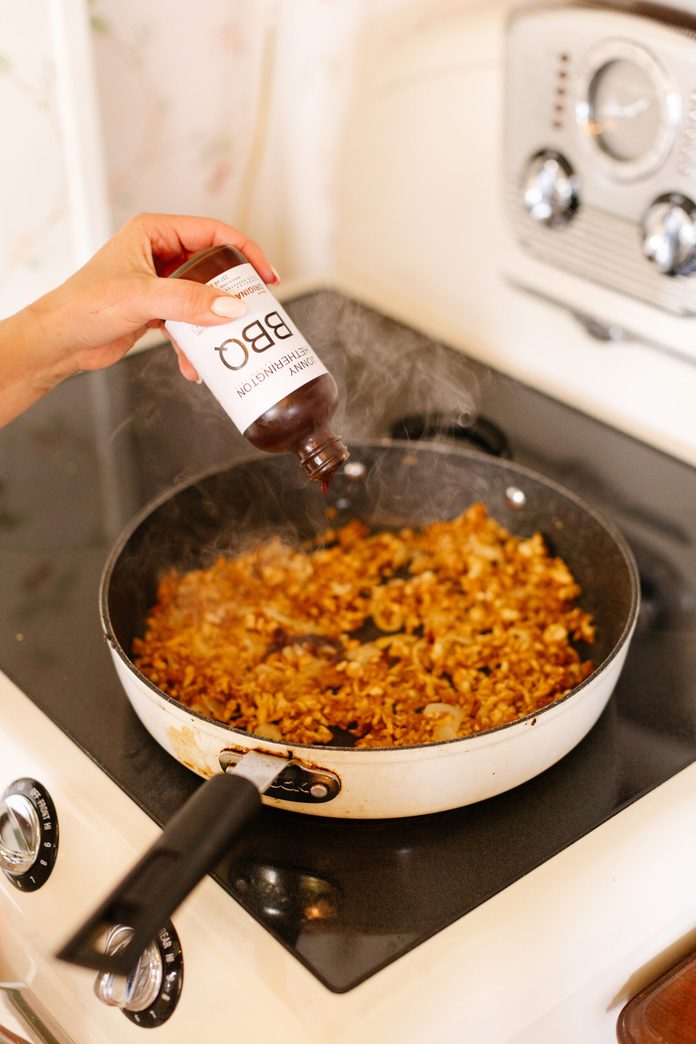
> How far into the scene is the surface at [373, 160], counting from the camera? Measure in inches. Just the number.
42.0
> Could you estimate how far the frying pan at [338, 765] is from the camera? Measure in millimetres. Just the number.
637
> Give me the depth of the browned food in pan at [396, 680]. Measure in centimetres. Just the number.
77.2
